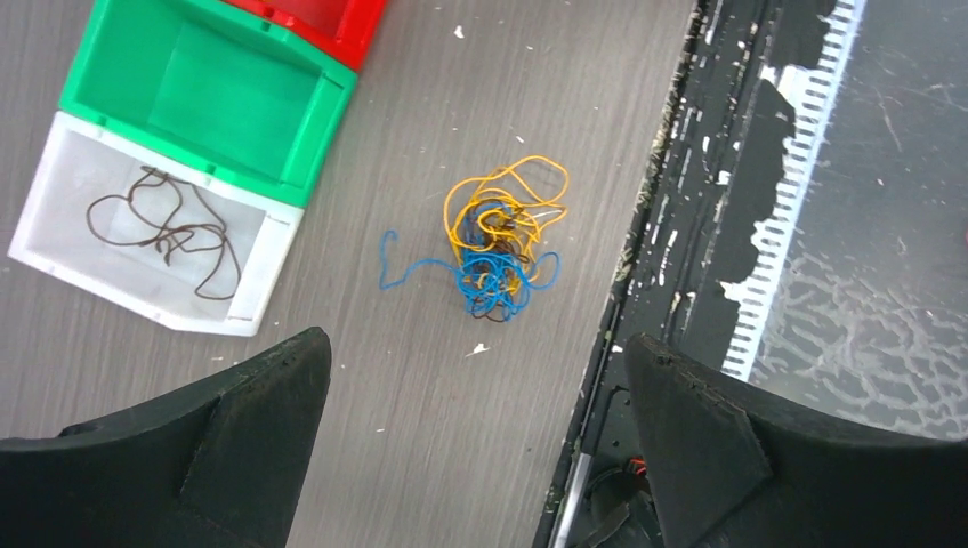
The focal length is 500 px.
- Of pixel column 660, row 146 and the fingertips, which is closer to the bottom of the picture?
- The fingertips
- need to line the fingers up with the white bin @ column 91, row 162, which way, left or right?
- Left
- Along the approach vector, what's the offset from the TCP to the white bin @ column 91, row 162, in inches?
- Approx. 9.5 in
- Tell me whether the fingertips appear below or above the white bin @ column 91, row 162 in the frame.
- Below
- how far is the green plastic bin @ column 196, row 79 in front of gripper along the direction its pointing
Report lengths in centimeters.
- Approx. 33.0 cm
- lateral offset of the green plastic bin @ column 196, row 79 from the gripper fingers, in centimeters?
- Left 25.2 cm
